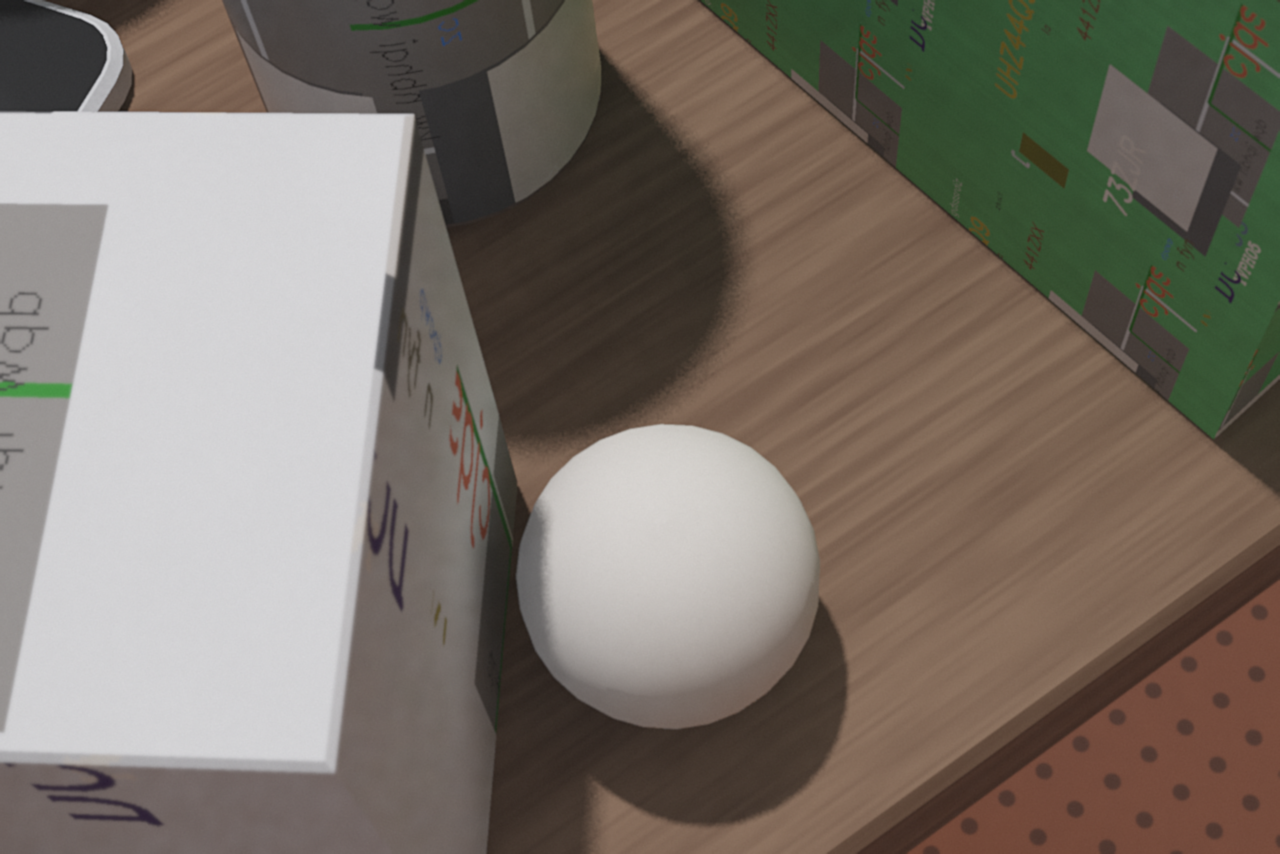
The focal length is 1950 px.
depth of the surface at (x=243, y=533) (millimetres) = 181
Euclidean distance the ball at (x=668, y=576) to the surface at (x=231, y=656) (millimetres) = 73
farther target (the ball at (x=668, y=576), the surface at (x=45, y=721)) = ball at (x=668, y=576)
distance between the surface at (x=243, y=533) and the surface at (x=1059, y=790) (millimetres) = 877
